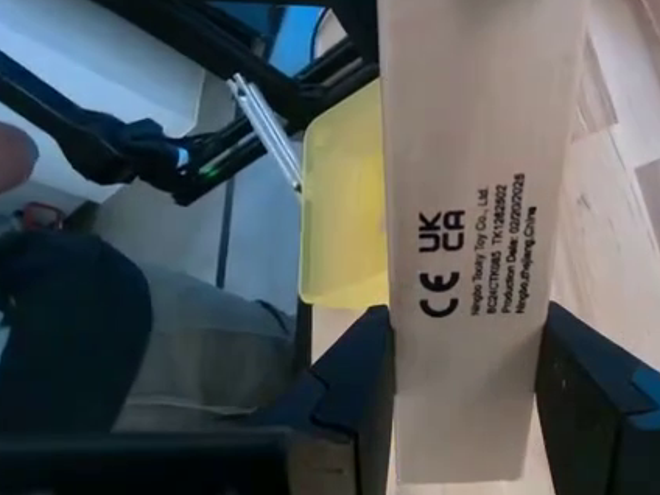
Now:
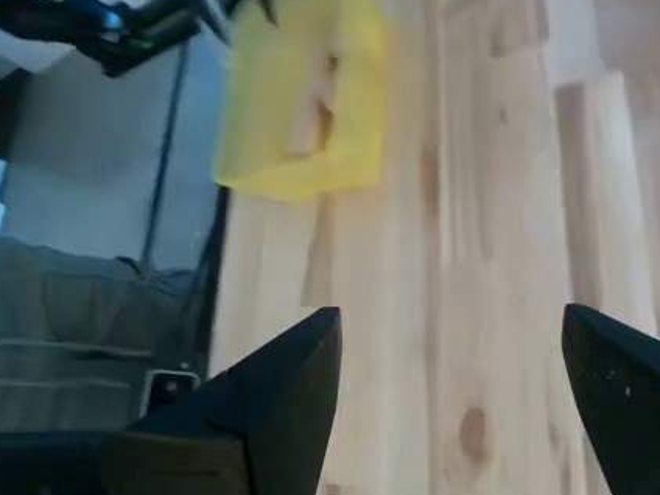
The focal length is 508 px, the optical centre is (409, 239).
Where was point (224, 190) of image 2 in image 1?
[304, 302]
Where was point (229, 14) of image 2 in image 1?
[297, 138]
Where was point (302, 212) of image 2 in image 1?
hidden
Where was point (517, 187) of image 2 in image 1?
[614, 270]
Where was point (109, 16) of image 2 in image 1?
[180, 153]
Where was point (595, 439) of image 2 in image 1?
on the gripper
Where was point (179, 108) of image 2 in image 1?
[232, 221]
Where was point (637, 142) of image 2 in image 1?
out of view
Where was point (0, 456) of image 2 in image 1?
on the gripper
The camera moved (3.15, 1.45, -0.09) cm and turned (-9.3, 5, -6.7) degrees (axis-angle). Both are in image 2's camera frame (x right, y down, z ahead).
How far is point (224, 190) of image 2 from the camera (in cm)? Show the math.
In image 1: (304, 302)
Lens distortion: small
With the camera's turn undone = (304, 302) rotated by (9.3, -5, 6.7) degrees = (256, 204)
Shift in x = 256 - 224 = 32 px
Pixels from centre = 256 - 409 = -153 px
Depth = (focal length * move right - pixels from centre * move ahead) / shift = (508 * 3.15 - (-153) * (-0.09)) / 32 = (1600.2 - 13.77) / 32 = 1586.43 / 32 = 49.6 cm
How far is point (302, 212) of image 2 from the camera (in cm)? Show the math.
In image 1: hidden, so can't triangulate
Depth ~ 43.0 cm
